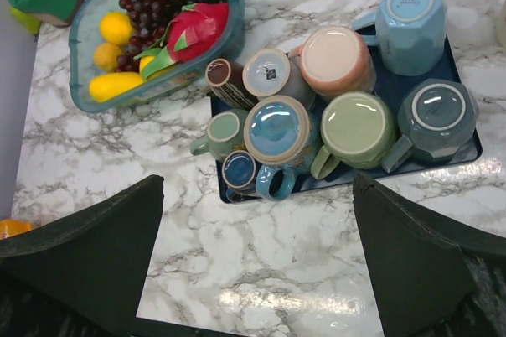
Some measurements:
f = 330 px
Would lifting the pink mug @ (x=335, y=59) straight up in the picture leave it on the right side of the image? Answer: yes
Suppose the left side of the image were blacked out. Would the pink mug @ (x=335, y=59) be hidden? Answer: no
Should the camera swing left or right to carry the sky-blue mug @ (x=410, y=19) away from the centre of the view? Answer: left
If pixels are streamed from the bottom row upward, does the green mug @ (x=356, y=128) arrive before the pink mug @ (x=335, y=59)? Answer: yes
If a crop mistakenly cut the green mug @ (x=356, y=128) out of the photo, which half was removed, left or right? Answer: right
